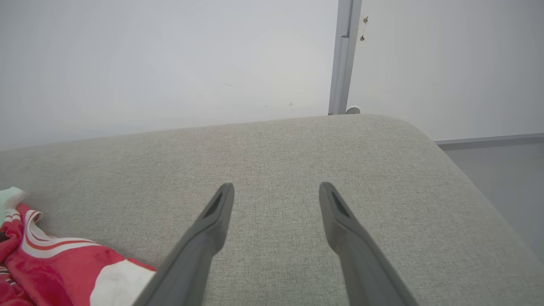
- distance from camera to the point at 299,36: 18.0 inches
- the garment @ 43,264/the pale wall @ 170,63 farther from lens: the pale wall
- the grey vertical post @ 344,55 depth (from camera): 20.6 inches
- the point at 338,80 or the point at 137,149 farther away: the point at 338,80
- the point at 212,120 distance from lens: 22.0 inches
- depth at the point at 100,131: 21.7 inches
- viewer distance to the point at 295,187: 10.4 inches
